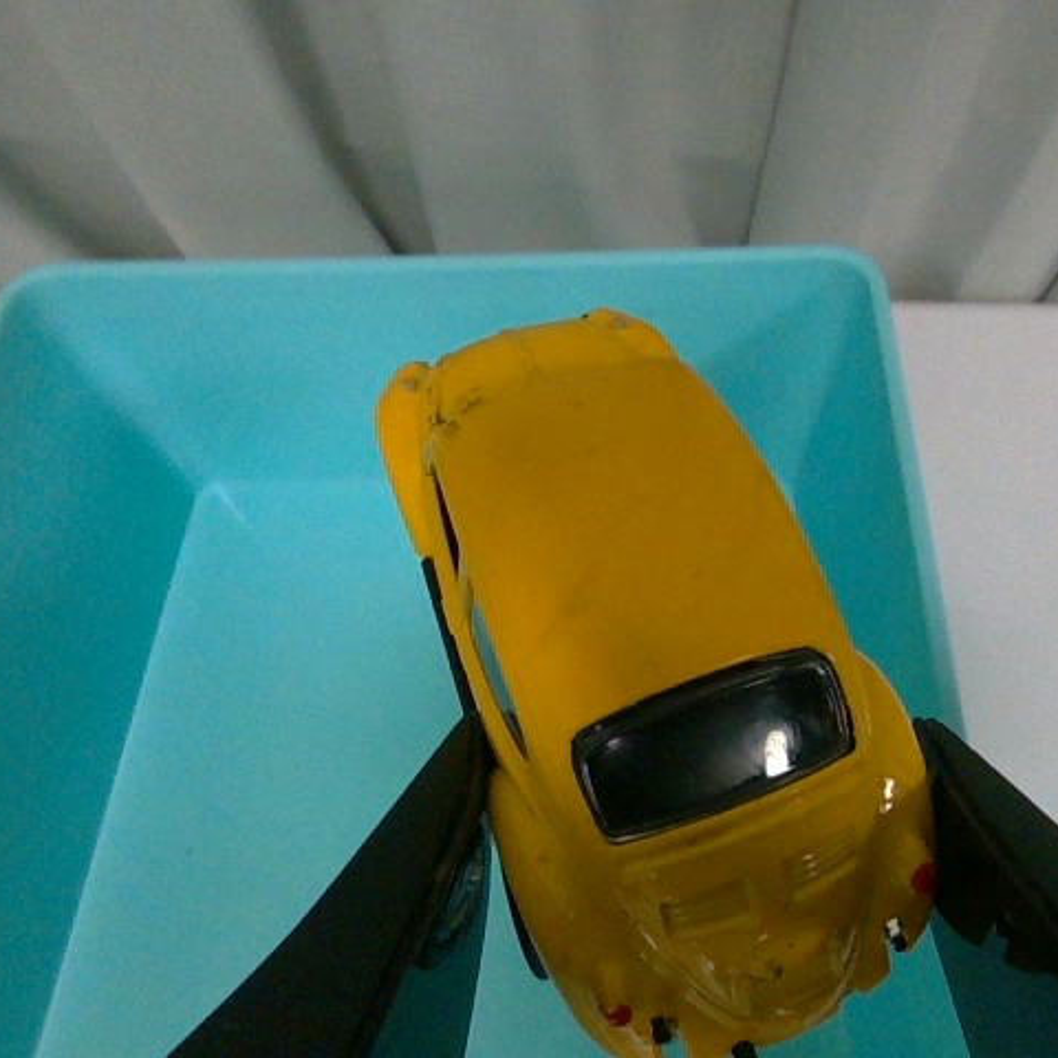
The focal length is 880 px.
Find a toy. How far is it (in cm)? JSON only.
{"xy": [713, 810], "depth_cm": 7.6}
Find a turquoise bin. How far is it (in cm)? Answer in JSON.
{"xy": [179, 684], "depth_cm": 28.9}
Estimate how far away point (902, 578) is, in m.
0.20
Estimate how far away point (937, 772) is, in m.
0.09
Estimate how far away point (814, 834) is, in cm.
7.8
